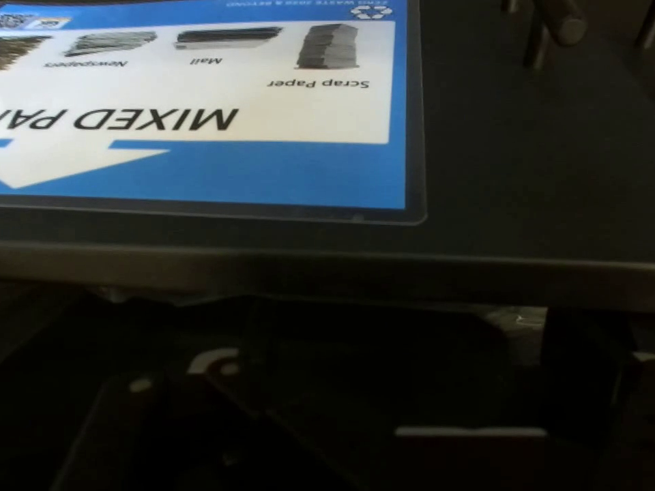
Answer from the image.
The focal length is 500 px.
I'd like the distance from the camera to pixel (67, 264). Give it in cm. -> 16.1 centimetres
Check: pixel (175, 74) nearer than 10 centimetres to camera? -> nope
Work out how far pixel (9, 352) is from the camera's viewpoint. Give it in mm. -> 349 millimetres
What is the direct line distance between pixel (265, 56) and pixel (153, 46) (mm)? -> 67 millimetres
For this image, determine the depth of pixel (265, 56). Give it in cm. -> 26.0 centimetres
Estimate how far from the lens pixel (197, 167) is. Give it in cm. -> 18.8 centimetres
